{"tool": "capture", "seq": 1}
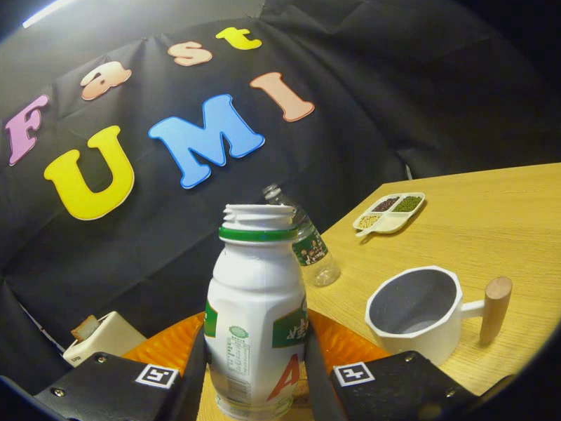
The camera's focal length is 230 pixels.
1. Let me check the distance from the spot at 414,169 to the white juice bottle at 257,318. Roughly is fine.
about 40in
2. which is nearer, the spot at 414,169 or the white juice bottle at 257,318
the white juice bottle at 257,318
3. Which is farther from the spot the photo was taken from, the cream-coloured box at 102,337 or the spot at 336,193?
the spot at 336,193
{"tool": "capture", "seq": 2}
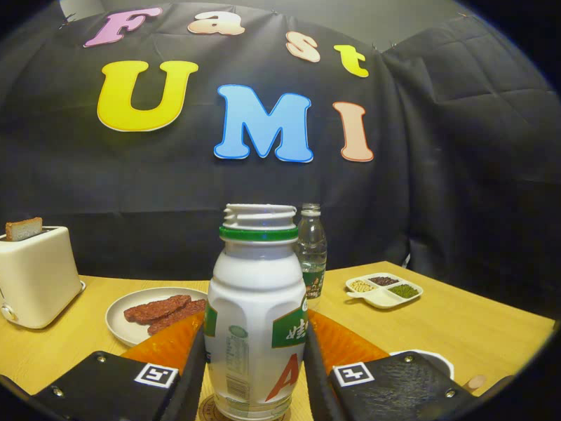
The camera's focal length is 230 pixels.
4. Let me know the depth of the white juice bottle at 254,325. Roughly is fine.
about 3in
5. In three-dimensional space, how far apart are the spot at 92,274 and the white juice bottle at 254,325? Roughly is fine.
about 25in
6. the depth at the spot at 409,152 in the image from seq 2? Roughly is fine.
about 34in
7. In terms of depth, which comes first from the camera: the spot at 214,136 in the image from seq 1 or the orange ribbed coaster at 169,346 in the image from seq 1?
the orange ribbed coaster at 169,346 in the image from seq 1
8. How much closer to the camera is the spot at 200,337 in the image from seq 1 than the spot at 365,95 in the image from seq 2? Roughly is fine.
27in
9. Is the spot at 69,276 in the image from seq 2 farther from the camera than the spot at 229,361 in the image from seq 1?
yes
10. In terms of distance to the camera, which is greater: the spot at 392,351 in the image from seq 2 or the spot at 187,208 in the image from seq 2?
the spot at 187,208 in the image from seq 2
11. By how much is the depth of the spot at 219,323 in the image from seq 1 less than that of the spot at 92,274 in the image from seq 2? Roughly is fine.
14in
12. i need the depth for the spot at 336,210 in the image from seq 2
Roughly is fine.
about 29in
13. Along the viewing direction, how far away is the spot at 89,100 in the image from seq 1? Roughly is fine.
about 20in
